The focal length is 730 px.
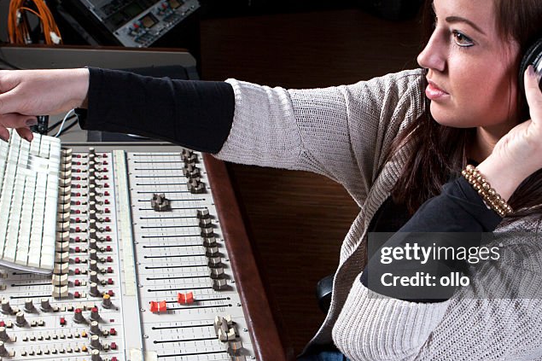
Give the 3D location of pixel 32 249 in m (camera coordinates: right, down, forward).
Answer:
(-0.36, 0.10, 1.11)

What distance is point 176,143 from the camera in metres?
1.12

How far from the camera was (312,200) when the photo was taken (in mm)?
2904

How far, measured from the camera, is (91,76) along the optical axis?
1.04m

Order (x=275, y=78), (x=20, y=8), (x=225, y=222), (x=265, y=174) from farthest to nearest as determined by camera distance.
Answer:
1. (x=275, y=78)
2. (x=265, y=174)
3. (x=20, y=8)
4. (x=225, y=222)

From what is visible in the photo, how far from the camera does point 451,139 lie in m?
1.15

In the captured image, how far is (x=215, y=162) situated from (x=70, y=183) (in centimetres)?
27

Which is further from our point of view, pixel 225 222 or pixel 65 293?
pixel 225 222

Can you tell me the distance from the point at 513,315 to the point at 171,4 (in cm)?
196

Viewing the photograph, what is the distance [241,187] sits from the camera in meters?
2.95

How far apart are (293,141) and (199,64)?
1762mm

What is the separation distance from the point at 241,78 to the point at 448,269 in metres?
3.02

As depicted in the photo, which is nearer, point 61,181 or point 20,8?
point 61,181

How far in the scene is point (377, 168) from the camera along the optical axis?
1.27 metres

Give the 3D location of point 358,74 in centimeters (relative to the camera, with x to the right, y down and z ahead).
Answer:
(49, -59, 407)

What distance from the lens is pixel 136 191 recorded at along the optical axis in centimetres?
129

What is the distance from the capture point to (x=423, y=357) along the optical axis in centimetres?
93

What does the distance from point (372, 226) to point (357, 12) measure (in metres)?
4.28

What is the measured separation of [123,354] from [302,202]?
1.96 meters

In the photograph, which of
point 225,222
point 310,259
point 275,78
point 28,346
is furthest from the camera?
point 275,78

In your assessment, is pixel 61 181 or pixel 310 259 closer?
pixel 61 181

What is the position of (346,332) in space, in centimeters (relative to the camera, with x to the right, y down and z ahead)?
(10, 20, 97)

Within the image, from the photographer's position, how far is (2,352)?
0.95 meters
